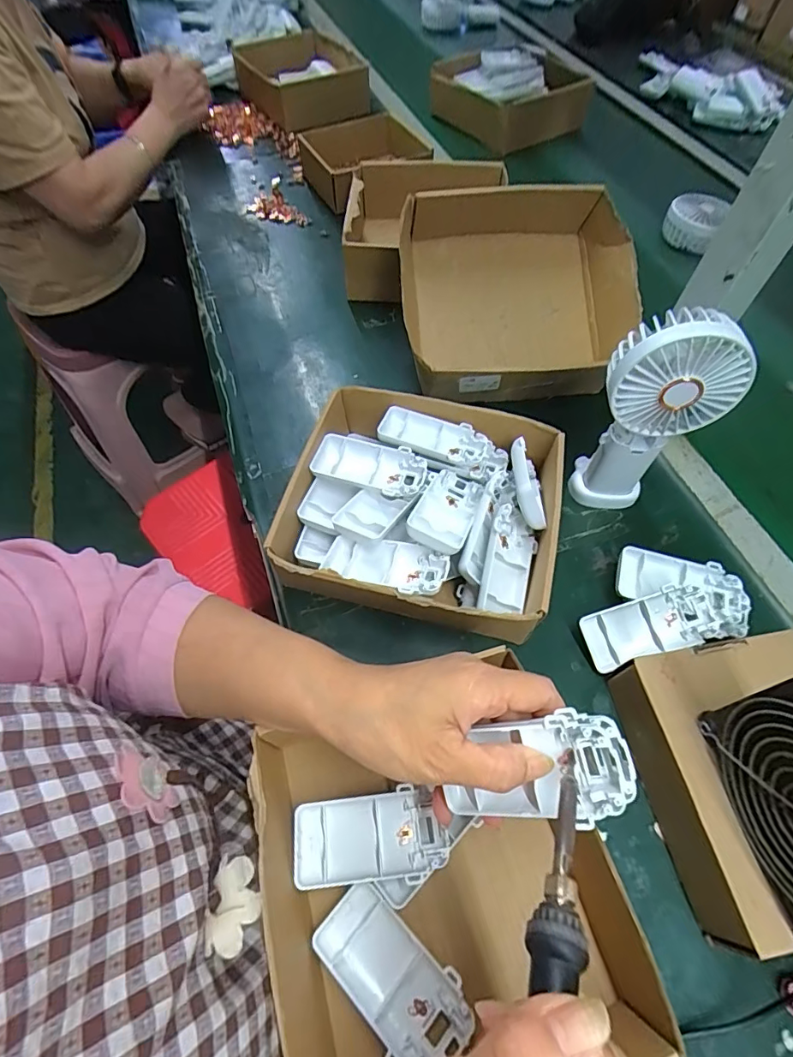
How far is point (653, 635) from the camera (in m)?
0.367
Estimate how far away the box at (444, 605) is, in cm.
41.3
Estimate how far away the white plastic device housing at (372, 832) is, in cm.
30.7
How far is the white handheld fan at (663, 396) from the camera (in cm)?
39.3
